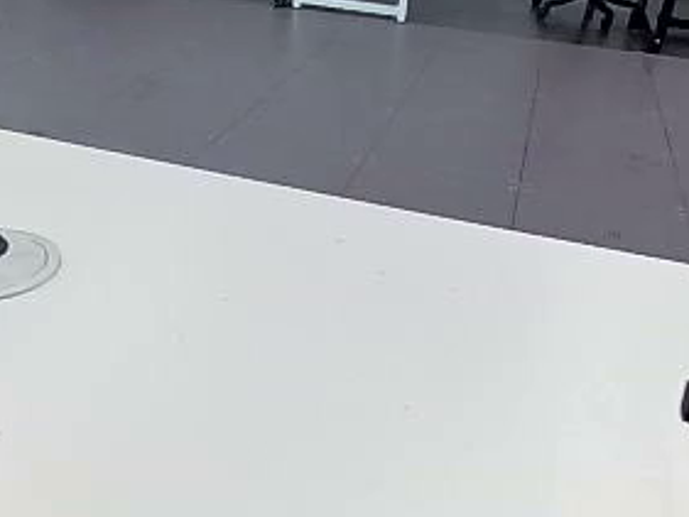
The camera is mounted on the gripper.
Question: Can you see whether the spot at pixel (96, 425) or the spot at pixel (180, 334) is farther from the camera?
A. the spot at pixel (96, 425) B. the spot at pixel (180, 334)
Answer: B

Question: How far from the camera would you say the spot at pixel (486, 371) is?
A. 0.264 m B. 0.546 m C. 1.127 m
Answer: A

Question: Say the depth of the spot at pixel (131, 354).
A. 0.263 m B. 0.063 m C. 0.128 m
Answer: A

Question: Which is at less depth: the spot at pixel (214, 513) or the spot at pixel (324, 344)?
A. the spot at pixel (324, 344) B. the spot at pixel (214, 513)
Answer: B

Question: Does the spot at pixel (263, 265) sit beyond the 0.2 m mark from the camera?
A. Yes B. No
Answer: A

